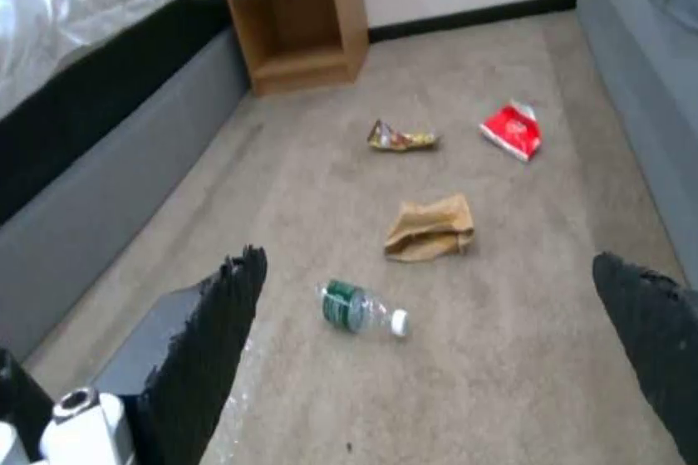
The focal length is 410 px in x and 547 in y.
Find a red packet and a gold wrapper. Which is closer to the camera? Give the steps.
Red packet: pixel (513, 131), depth ≈ 99.5 cm
Gold wrapper: pixel (401, 138), depth ≈ 111.9 cm
Compare the depths: 99.5 < 111.9
Closer: red packet
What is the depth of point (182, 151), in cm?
123.2
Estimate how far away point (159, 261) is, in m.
0.97
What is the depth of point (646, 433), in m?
0.52
